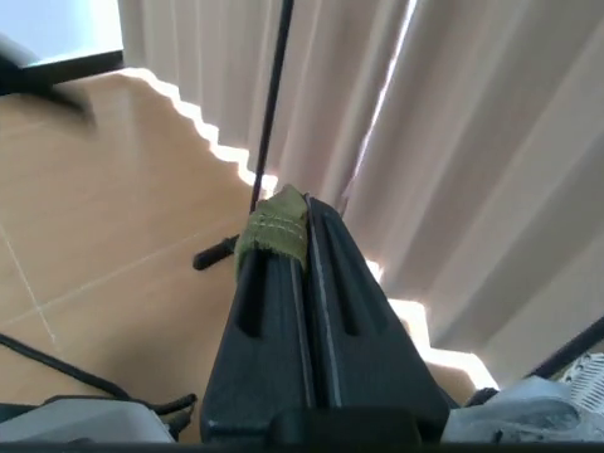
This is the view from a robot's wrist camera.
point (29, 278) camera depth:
40.8in
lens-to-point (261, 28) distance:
40.5in
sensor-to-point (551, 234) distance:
30.6in
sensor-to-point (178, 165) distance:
54.9in
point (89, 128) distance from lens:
58.7in
